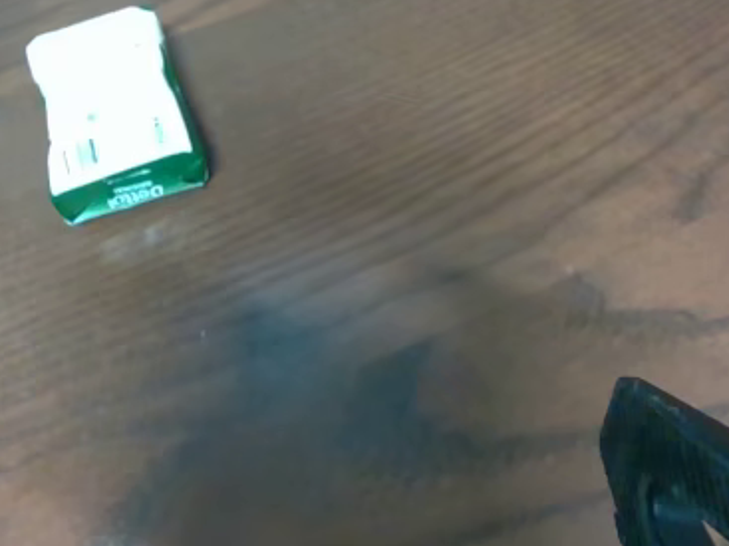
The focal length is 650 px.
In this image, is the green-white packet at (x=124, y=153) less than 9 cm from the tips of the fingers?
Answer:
No.
